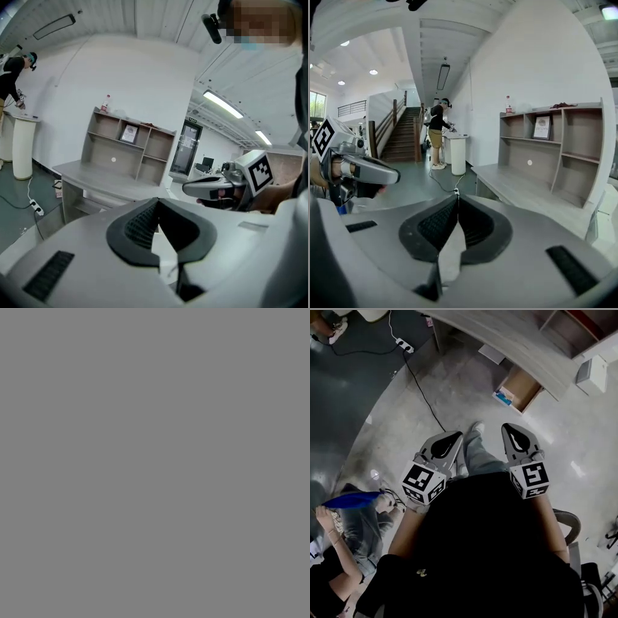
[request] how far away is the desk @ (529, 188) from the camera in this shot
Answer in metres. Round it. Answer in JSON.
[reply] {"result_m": 0.6}
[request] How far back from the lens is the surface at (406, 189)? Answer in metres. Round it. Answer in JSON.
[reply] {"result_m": 1.3}
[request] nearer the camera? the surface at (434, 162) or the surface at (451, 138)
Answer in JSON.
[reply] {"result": "surface at (451, 138)"}
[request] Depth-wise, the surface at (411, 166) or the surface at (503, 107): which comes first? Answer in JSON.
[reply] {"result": "surface at (503, 107)"}
